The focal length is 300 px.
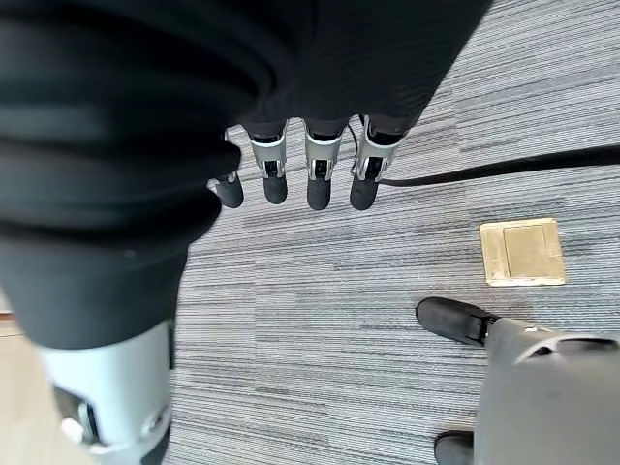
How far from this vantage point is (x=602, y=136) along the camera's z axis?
0.47 meters

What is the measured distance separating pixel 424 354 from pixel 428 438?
5.49 inches

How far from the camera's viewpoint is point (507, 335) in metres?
0.28

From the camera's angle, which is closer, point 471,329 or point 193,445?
point 471,329

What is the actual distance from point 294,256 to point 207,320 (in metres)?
0.26

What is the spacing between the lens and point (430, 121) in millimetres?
567

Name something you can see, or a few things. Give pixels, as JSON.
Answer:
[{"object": "brass floor plate", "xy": [523, 252]}]

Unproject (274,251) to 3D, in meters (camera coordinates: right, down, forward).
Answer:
(-0.045, 0.009, 0.657)

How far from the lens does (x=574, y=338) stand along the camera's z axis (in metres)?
0.18

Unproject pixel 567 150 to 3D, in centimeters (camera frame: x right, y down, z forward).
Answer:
(42.7, -15.2, 48.1)

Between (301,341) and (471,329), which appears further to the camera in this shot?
(301,341)

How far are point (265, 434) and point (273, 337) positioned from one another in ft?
0.64

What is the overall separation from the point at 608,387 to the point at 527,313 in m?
0.43

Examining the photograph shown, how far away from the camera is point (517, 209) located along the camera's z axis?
495 mm

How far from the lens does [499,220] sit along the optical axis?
505mm

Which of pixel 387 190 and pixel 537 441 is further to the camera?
pixel 387 190

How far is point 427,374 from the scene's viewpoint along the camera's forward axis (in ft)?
1.75

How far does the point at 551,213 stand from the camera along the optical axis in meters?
0.48
